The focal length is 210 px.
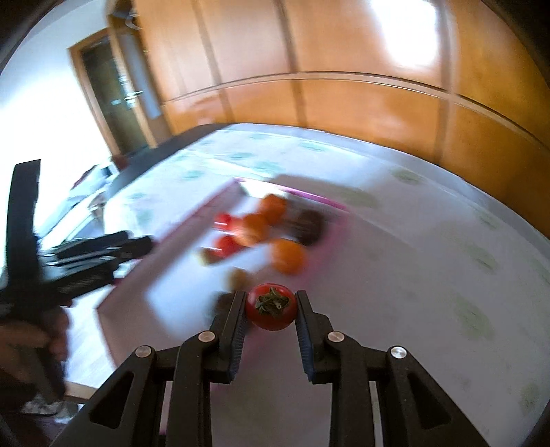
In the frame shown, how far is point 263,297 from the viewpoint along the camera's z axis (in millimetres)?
105

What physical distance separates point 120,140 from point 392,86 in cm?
416.1

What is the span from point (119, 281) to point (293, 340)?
8.80 inches

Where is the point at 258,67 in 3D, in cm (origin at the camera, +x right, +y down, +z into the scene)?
(-3.6, -51.7, 47.5)

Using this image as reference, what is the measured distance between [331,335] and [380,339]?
0.375 feet

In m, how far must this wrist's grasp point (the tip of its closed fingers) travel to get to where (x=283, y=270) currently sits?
0.068

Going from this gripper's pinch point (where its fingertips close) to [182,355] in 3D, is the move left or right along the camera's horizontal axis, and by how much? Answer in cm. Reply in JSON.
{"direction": "left", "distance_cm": 3.3}

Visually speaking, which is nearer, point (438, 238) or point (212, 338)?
point (212, 338)

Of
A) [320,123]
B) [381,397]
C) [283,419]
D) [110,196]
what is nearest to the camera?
[381,397]

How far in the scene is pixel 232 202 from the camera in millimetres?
321

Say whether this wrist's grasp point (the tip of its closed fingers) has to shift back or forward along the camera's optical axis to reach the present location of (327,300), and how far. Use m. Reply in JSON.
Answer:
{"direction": "forward", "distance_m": 0.059}

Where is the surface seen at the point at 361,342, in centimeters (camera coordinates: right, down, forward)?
(7.8, 8.7, 15.5)

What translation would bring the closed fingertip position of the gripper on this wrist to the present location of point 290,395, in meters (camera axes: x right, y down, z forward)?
(0.015, 0.087, 0.006)

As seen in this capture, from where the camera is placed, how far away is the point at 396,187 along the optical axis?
11.03 inches

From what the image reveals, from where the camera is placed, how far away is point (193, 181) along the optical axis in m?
0.416

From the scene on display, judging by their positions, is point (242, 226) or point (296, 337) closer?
point (296, 337)

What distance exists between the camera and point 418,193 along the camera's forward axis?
264mm

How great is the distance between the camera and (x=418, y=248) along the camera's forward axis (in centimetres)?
20.4

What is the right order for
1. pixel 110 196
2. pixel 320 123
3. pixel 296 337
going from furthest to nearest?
pixel 110 196 > pixel 320 123 > pixel 296 337

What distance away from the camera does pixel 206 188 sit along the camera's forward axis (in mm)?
379

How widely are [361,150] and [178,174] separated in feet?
1.386

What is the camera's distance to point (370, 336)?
15.6 centimetres

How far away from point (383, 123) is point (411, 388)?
1.567 ft

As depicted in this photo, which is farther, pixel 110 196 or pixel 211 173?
pixel 110 196

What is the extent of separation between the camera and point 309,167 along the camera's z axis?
35.3cm

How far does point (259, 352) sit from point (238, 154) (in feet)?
1.385

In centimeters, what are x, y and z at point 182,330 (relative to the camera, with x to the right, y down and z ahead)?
(-9.0, 9.2, 18.8)
